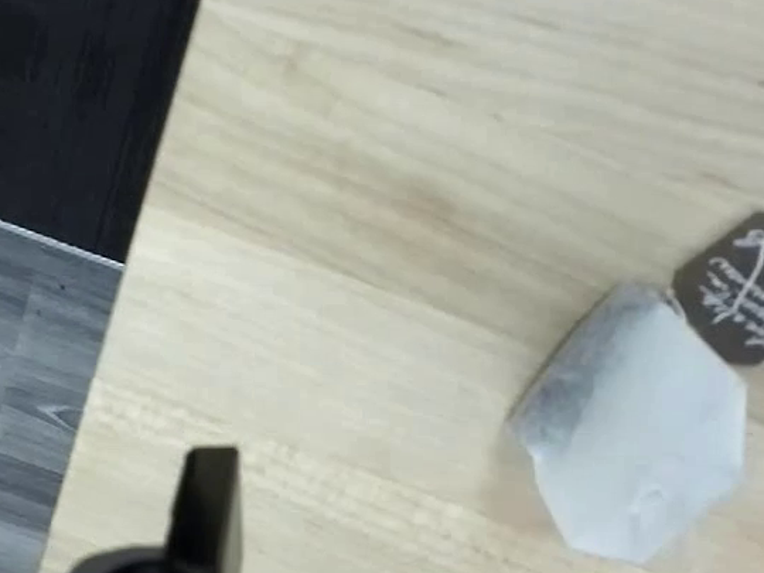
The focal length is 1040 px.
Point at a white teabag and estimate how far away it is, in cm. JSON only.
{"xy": [627, 416], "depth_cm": 19.1}
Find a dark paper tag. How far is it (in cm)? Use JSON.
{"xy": [753, 289], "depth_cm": 21.6}
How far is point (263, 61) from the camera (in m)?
0.212
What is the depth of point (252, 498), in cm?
24.4
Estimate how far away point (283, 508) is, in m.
0.244
